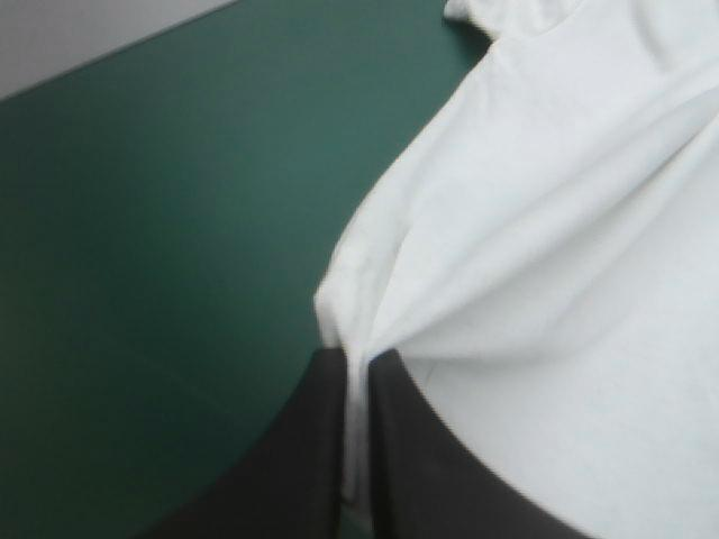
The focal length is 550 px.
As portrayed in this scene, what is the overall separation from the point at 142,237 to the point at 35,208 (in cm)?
8.1

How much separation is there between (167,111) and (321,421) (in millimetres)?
395

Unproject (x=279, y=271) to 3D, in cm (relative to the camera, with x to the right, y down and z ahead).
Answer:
(-5.5, 2.1, 39.9)

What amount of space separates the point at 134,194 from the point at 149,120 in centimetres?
6.1

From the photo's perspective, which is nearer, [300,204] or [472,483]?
[472,483]

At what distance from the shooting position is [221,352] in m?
0.384

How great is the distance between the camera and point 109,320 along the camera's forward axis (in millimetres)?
389

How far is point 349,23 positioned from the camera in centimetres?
45.3

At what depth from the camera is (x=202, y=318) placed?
15.36 inches

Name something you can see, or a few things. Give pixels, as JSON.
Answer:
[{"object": "white fabric", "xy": [562, 225]}]

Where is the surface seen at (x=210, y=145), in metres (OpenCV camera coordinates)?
(-0.110, -0.074, 0.424)

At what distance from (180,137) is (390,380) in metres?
0.370

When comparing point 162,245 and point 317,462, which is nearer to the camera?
point 317,462

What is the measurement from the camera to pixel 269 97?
0.436 m

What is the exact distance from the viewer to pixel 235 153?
1.383 ft

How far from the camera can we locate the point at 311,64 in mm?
443

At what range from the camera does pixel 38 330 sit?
386 mm
